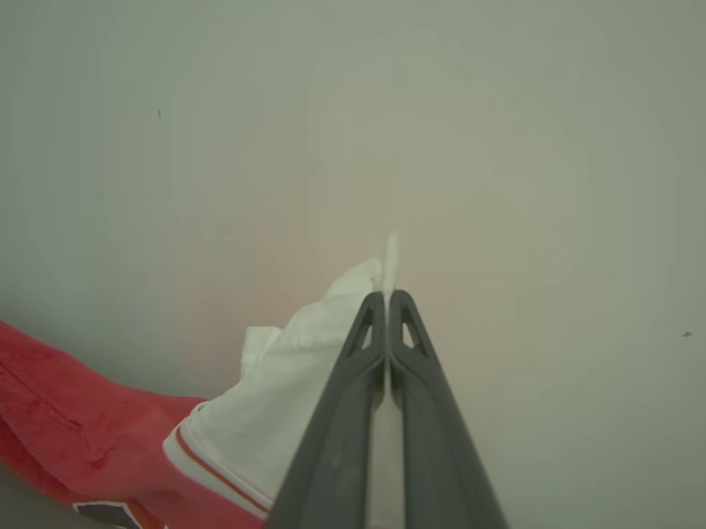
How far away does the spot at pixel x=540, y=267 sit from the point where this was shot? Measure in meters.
0.324
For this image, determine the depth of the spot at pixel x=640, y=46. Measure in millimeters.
265
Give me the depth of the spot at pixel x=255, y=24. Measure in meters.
0.381
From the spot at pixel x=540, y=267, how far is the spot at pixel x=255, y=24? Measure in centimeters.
36.5
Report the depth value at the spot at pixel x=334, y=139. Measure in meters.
0.374
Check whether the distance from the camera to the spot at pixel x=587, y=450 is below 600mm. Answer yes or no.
Yes
